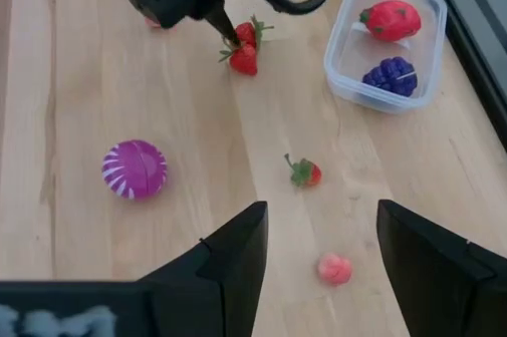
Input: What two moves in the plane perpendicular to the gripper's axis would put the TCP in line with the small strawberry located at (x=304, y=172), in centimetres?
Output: Right: 0.2 centimetres, down: 7.3 centimetres.
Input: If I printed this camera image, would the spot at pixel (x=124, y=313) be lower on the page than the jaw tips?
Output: Yes.
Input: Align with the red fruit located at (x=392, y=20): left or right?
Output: Right.
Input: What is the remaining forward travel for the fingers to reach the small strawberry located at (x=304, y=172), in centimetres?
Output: 20.9 centimetres.
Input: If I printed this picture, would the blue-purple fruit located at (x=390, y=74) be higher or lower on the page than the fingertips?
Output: Higher.
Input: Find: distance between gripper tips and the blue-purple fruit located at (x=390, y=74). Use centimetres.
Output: 28.3 centimetres.
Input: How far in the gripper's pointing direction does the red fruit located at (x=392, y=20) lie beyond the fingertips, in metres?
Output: 0.323 metres.
